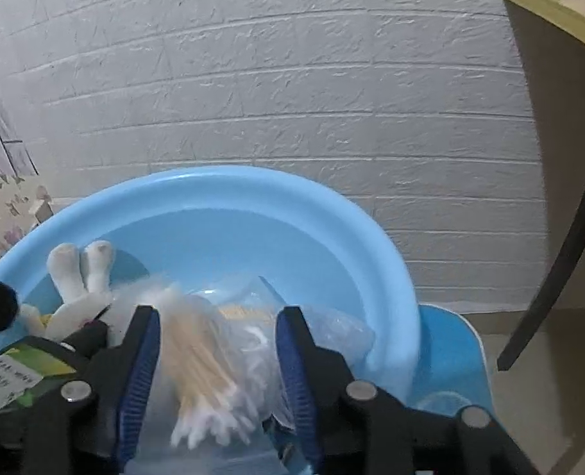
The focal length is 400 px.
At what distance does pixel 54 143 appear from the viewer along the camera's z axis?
0.664m

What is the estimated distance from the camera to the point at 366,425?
0.239 ft

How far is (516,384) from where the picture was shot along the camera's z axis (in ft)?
2.350

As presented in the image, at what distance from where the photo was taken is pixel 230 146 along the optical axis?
24.66 inches

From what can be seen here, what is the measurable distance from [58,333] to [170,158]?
1.639 ft

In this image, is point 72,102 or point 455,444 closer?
point 455,444

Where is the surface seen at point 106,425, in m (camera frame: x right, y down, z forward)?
(-0.036, 0.039, 0.067)

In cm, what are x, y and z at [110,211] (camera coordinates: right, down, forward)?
(-13.2, -1.9, 26.6)

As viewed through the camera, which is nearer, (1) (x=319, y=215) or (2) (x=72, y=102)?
(1) (x=319, y=215)

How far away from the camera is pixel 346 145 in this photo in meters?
0.598

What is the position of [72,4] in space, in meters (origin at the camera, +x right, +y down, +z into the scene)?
(-0.332, -0.371, 0.469)

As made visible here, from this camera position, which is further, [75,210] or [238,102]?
[238,102]

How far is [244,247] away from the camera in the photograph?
0.279m

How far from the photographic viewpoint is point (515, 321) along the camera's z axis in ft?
2.606

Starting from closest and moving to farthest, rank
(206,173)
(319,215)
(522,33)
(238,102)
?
(319,215), (206,173), (522,33), (238,102)

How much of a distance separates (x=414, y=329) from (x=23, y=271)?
0.787 ft

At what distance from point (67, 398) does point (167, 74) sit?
1.895ft

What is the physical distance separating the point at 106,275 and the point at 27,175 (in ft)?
2.265

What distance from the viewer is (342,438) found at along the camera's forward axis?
0.243 feet

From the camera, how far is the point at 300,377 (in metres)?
0.096

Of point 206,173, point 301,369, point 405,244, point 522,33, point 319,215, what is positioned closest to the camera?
point 301,369

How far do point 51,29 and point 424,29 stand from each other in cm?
58.5

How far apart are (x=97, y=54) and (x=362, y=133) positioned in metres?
0.444
